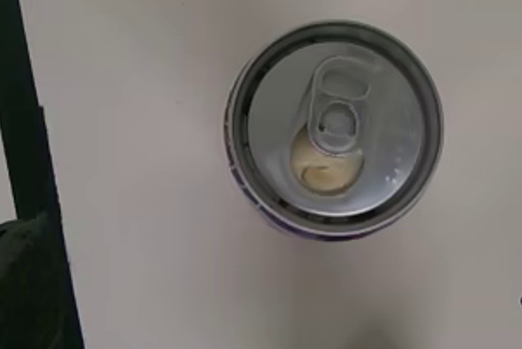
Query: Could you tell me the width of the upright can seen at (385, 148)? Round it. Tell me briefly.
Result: Around 6cm, I'd say.
